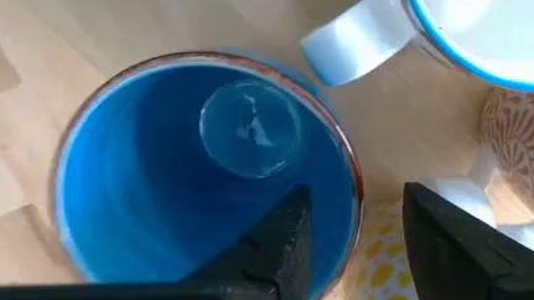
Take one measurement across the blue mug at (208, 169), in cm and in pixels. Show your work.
Actual size: about 8.2 cm
Opposite edges: (57, 155), (361, 185)
Apparent size = sqrt((361 - 57)^2 + (185 - 155)^2) = 305 px
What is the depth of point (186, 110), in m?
0.189
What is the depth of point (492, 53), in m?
0.106
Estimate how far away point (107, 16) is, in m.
0.196
